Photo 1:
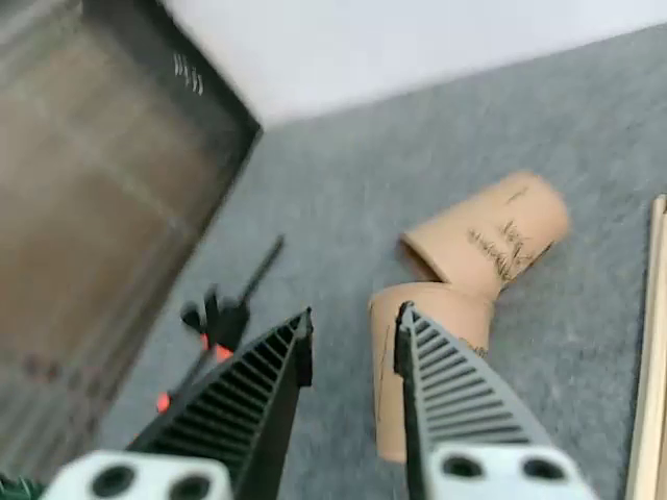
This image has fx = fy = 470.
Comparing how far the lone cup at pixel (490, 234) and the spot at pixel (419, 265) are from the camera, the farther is the spot at pixel (419, 265).
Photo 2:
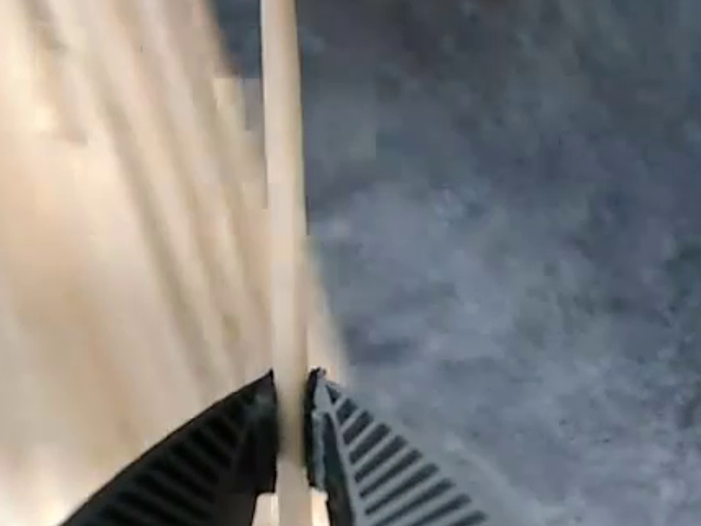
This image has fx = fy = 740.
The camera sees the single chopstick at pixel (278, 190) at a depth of 12.8 cm.
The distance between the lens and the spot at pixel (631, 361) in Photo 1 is 24.8 cm.
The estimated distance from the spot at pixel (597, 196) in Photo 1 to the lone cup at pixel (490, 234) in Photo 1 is 10.1 cm.
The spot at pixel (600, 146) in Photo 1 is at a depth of 34.3 cm.
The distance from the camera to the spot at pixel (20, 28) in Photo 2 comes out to 12.7 cm.
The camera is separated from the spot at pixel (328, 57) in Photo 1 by 52.2 cm.
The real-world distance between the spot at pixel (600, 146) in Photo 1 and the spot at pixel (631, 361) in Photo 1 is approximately 16.8 cm.
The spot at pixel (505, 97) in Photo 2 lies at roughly 12.6 cm from the camera.
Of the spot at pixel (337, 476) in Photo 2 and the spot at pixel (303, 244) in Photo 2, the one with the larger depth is the spot at pixel (303, 244) in Photo 2.
